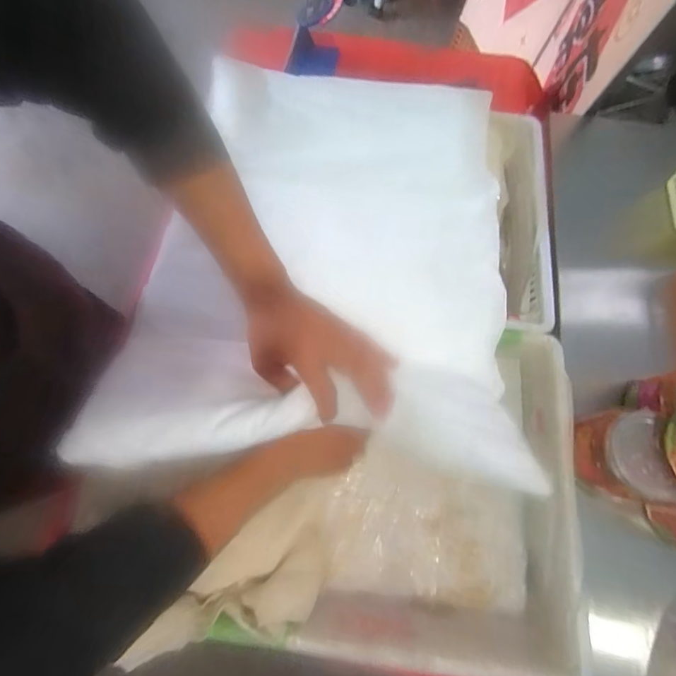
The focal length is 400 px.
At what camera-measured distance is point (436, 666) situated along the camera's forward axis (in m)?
0.485

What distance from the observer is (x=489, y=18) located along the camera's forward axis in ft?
4.460

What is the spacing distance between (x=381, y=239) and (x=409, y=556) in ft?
1.693

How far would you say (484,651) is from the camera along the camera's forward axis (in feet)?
1.680

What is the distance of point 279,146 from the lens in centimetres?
69.6

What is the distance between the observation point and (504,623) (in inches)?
22.92

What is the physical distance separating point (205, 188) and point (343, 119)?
40.4cm

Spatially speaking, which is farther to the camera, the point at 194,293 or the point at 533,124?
the point at 533,124

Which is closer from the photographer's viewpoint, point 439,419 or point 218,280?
point 439,419

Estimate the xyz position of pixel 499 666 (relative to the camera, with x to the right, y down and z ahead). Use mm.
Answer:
(178, 365, 496)

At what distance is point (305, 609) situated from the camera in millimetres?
517

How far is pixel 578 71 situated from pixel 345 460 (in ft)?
3.157

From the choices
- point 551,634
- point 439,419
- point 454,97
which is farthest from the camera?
point 454,97

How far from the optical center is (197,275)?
54.9cm

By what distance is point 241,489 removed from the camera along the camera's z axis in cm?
43.4

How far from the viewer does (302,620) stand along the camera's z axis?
0.507m

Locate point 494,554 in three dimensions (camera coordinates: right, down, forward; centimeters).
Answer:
(22.0, 30.5, 61.6)

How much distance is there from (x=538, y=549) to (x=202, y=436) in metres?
0.489

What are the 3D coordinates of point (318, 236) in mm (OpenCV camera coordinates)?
(-39, -195, 748)

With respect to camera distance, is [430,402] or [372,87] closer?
[430,402]

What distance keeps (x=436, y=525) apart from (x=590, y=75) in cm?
94.3

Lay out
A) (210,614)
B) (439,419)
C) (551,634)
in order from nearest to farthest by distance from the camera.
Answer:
1. (439,419)
2. (210,614)
3. (551,634)

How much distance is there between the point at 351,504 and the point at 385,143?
23.85 inches
